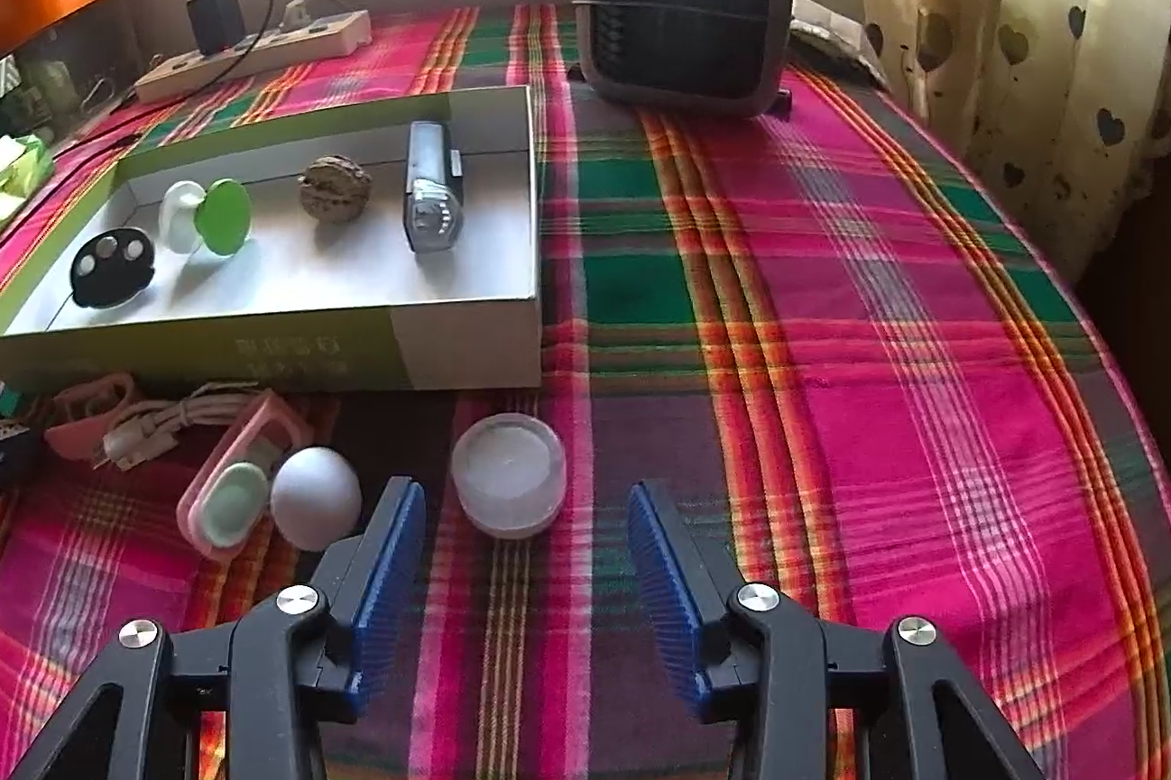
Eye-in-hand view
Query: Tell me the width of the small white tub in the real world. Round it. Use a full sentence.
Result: The width across the small white tub works out to 3 centimeters.
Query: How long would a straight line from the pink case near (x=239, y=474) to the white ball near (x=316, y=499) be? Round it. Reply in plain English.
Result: Straight-line distance, the pink case to the white ball: 2 centimeters.
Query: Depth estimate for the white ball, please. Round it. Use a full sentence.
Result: The depth at the white ball is 12 centimeters.
